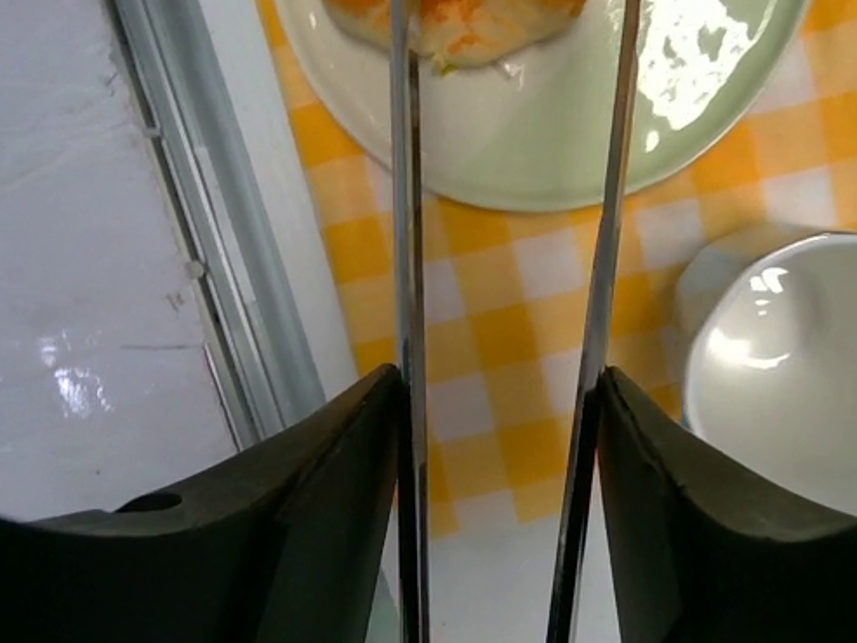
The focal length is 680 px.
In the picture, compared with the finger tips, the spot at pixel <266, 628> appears lower.
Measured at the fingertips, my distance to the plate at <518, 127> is 15.2 cm.
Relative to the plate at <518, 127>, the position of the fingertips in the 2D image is lower.
